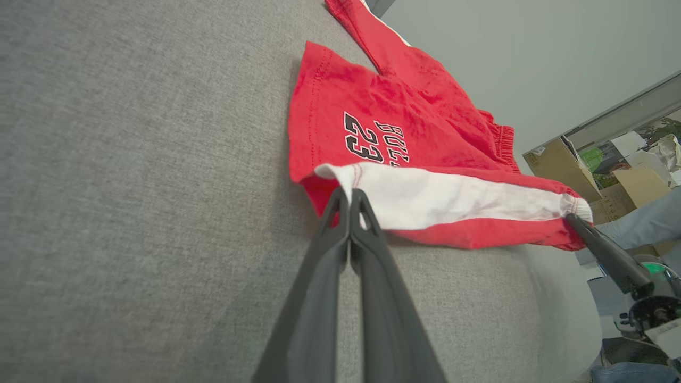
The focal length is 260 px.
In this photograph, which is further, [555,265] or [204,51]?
[555,265]

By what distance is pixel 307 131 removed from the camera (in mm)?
146

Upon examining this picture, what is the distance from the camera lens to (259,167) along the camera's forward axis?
12.3 cm

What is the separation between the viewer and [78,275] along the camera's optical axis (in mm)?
75

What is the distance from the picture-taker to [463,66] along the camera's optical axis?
2.501 feet

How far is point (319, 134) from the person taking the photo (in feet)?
0.496

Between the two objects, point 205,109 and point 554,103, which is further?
point 554,103

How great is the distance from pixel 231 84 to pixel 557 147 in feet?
4.416

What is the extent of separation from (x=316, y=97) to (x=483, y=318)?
199mm

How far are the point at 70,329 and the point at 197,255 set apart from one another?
1.54 inches

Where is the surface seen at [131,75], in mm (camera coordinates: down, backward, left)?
(-45, -104, 86)

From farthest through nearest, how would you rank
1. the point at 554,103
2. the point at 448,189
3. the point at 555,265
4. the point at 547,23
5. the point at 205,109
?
the point at 554,103
the point at 547,23
the point at 555,265
the point at 448,189
the point at 205,109

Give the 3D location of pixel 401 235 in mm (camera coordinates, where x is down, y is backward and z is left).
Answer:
(30, -151, -36)

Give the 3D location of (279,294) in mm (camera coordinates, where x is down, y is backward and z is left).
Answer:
(46, -109, 25)

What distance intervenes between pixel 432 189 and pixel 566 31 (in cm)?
87.9

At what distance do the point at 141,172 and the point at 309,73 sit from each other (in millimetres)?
111

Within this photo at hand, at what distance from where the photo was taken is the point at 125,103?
9.9cm

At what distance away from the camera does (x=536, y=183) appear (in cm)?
23.7

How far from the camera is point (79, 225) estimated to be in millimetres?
79

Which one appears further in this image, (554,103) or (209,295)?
(554,103)

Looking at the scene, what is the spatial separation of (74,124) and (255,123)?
0.068 meters

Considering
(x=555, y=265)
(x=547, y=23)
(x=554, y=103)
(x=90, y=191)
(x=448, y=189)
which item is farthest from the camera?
(x=554, y=103)

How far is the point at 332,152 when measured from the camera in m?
0.150
